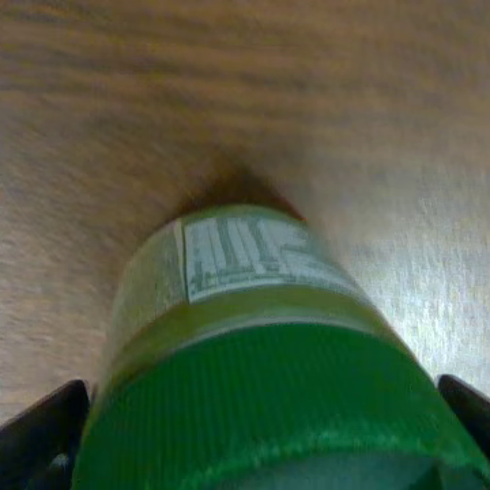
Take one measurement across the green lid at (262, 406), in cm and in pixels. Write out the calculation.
Physical size ≈ 5.4 cm
Edge pixels: (100, 406), (447, 406)
Apparent size = 447 − 100 = 347 px
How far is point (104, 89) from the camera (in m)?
0.11
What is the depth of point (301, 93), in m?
0.12
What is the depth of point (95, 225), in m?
0.12
